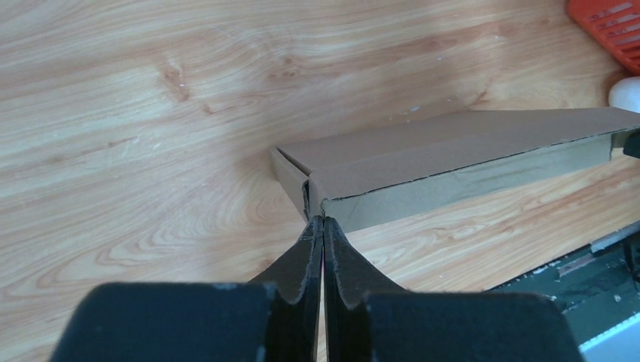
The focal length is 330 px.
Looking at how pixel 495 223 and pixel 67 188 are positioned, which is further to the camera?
pixel 495 223

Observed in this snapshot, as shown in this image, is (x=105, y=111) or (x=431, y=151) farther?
(x=105, y=111)

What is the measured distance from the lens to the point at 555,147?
0.178 meters

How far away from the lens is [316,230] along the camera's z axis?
12.3 cm

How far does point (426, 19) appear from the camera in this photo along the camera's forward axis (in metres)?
0.302

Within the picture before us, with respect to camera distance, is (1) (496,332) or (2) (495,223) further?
(2) (495,223)

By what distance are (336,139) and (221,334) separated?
240mm

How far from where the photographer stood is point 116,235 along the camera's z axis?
0.255m

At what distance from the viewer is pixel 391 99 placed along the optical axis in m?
0.302

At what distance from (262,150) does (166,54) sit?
4.06 inches

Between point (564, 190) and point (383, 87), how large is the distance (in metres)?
0.250

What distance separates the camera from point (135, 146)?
0.251 meters

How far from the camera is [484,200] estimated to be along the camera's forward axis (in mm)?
341

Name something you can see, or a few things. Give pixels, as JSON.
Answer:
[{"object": "paper box", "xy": [453, 143]}]

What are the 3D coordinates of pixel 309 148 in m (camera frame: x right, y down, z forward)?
(-0.012, -0.026, 0.238)

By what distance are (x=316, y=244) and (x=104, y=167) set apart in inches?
8.67

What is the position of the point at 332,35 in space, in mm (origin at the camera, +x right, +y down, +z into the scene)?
(6, -128, 281)

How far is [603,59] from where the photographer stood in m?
0.361
